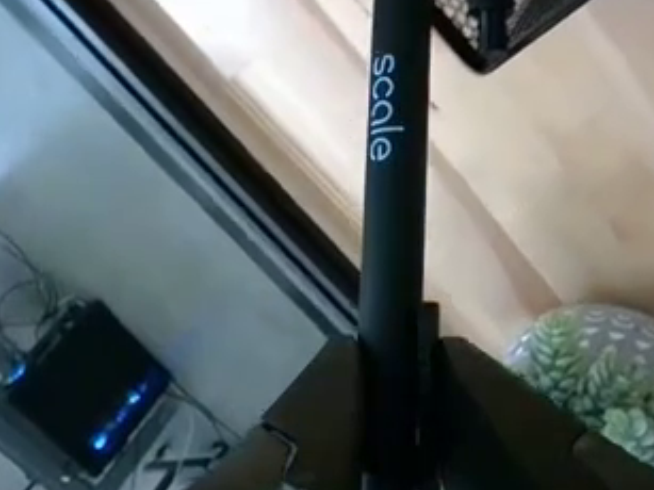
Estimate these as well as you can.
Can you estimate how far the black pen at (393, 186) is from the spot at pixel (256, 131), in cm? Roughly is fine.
approximately 25 cm

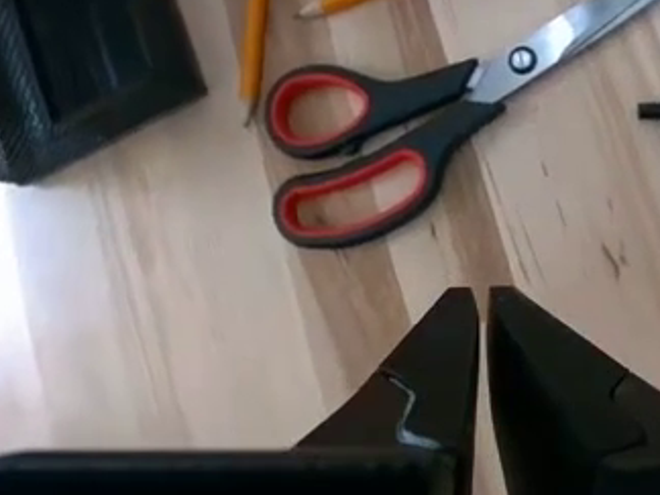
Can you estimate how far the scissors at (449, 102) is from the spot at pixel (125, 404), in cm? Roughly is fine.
approximately 19 cm

